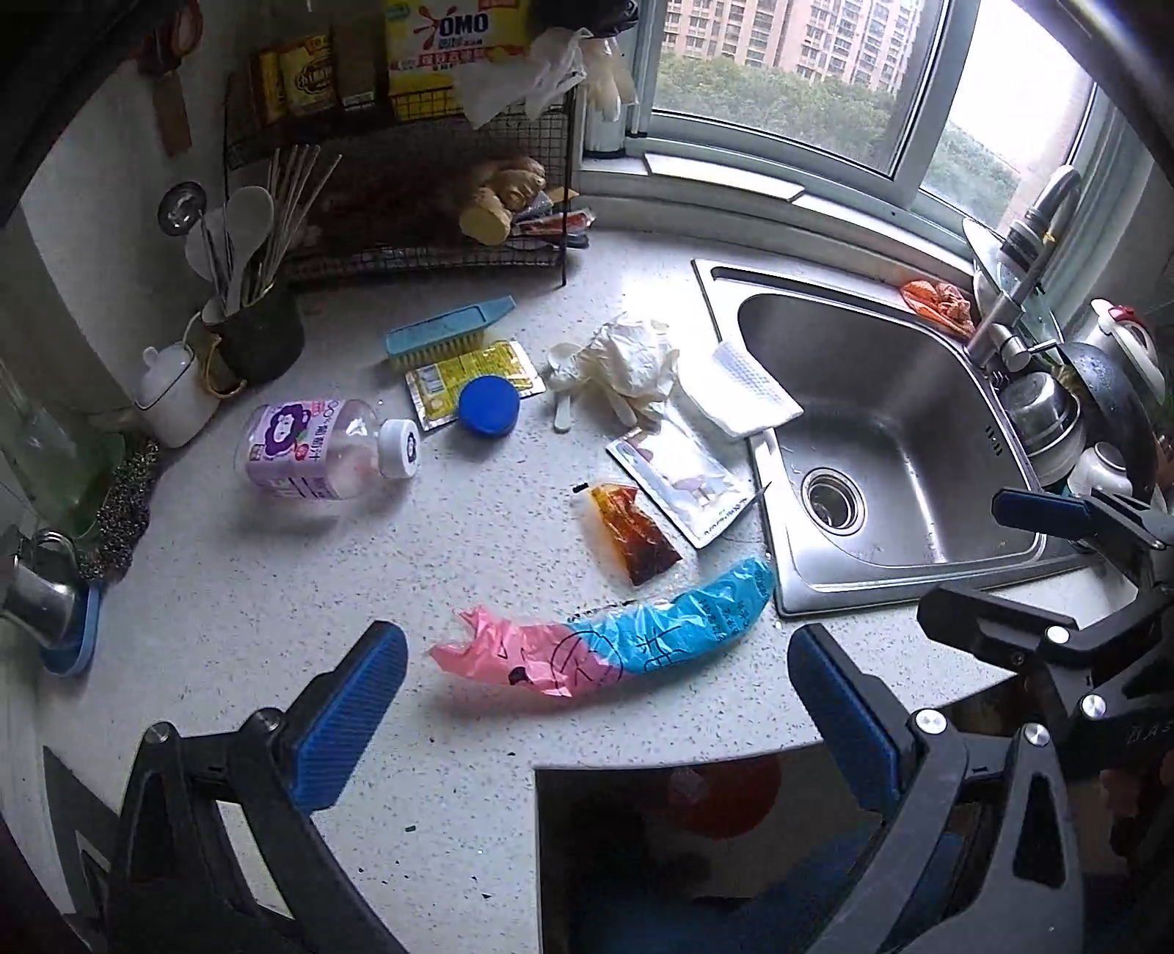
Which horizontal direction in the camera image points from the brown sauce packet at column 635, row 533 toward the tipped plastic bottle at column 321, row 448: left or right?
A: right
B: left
B: left
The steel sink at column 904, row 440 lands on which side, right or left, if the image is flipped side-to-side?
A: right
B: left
B: left
